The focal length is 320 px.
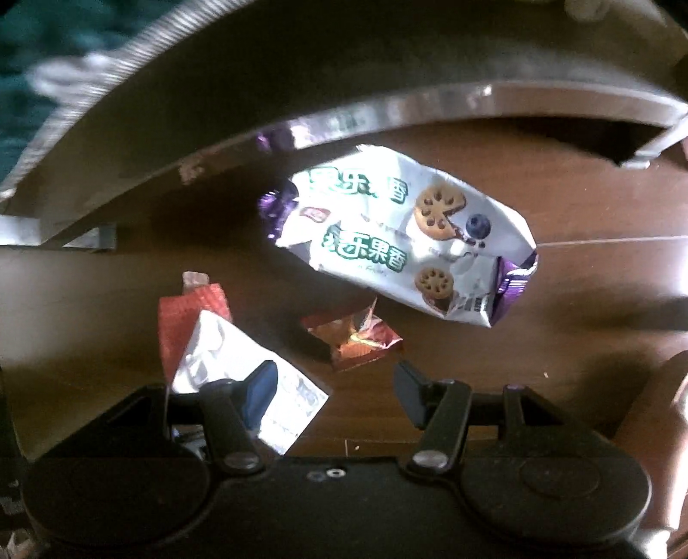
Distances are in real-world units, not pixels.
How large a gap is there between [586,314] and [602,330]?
0.02 metres

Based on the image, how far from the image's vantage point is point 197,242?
0.28 metres

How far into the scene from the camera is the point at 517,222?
0.17 meters

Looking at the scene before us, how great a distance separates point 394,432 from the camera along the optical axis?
0.23m

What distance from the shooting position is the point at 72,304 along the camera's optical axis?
1.186ft

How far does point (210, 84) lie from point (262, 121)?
1.83 inches

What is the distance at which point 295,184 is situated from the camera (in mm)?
186

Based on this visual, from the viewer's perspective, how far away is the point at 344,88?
0.12 meters

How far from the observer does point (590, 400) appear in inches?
7.17

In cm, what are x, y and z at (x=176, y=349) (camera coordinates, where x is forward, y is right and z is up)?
(24.7, -13.9, -4.9)

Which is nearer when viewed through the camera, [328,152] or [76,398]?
[328,152]

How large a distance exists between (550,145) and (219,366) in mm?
294

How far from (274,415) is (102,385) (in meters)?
0.30

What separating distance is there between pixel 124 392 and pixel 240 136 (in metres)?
0.36

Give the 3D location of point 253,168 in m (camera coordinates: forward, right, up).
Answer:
(0.253, -0.073, 0.107)

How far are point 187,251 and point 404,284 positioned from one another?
0.21 m

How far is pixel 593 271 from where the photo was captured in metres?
0.18

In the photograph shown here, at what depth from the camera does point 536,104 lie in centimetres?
11.4

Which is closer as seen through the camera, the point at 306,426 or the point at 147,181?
the point at 147,181

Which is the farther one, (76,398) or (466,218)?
(76,398)

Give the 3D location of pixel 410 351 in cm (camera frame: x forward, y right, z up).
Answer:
(22.4, 5.1, -4.3)

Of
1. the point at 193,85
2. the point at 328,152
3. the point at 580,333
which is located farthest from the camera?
the point at 328,152

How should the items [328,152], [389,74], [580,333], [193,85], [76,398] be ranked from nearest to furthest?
[389,74]
[193,85]
[580,333]
[328,152]
[76,398]
